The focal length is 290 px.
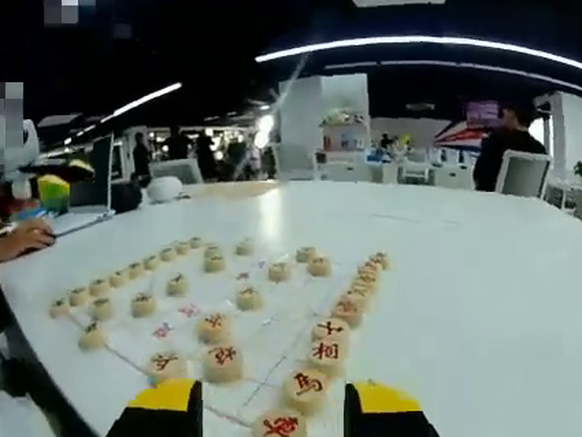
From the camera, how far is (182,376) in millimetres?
159

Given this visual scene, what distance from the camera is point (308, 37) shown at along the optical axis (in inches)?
142.49

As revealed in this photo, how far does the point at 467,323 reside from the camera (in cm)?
20.3

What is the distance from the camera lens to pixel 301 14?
2.906 metres

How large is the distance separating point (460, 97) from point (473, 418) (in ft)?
19.643

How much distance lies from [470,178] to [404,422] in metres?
3.315

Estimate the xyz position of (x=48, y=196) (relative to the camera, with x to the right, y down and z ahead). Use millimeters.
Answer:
(-292, -37, 262)

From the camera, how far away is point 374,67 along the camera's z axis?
484.4cm

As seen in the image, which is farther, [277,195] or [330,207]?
[277,195]

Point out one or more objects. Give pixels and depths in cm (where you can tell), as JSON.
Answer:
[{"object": "large round white desk", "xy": [541, 315]}, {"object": "pale printed chessboard sheet", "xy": [240, 329], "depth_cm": 22.3}, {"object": "red character", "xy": [280, 433], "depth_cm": 10.9}]

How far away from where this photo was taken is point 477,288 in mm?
258

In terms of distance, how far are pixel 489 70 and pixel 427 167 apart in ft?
11.385

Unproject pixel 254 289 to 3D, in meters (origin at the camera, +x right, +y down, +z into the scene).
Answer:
(-0.035, 0.067, 0.265)

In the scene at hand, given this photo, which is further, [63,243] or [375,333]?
[63,243]

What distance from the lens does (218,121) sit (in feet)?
17.377

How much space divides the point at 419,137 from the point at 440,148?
441 millimetres

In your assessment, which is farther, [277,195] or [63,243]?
[277,195]

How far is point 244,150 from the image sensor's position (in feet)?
16.491
